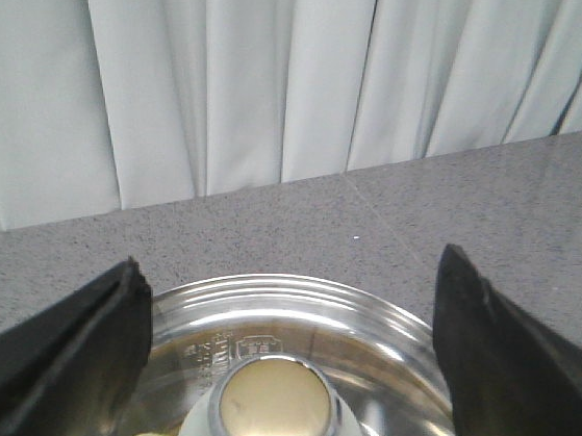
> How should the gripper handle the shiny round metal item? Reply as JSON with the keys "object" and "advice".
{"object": "shiny round metal item", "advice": "Approach slowly and avoid knocking or scraping the smooth metal with the fingers."}
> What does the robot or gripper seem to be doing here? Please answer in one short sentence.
The gripper seems to be reaching over a shiny metal bowl or pot, perhaps to grasp the round-topped object in front of it.
> What's the camera's distance to pixel (181, 361), in cm?
27.8 cm.
> Is it more than 29 cm from the camera to the spot near (276, 409)?
Nope.
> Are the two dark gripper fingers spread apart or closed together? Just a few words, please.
Spread apart
